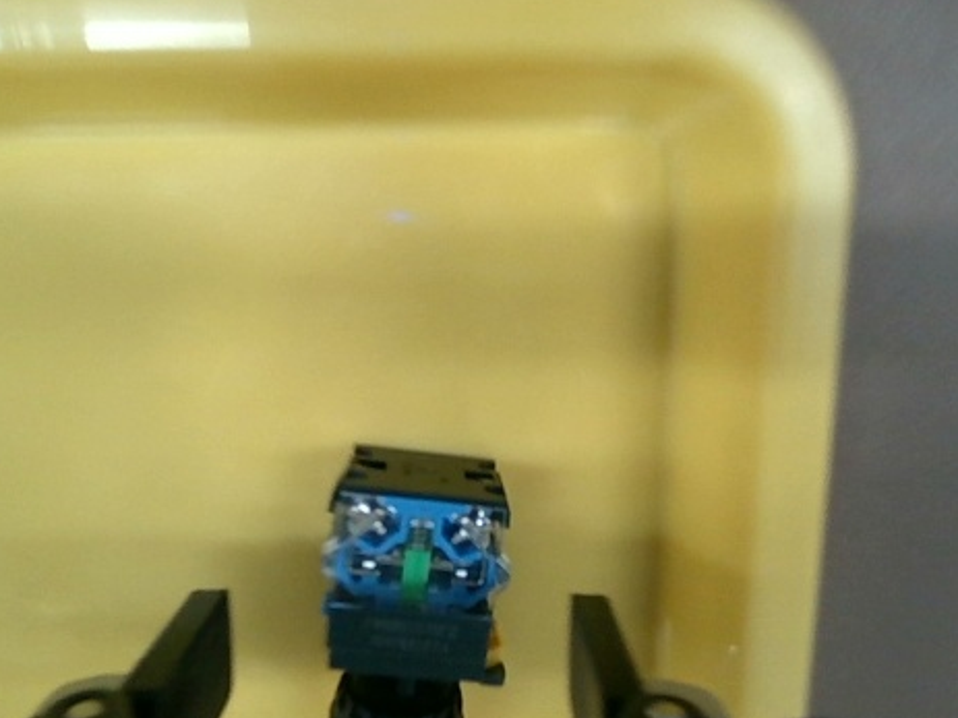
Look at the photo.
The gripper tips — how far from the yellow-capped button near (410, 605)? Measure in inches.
approximately 0.3 inches
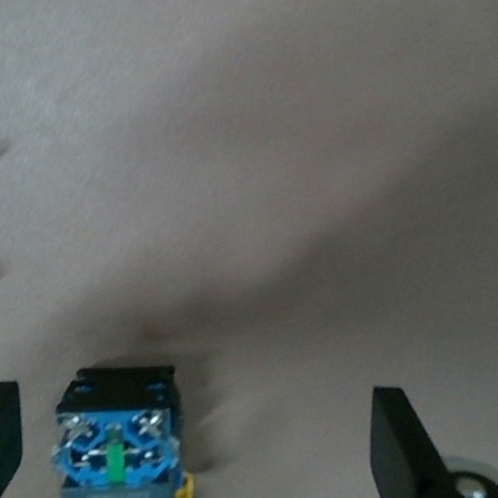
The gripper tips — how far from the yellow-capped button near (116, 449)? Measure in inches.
approximately 1.3 inches
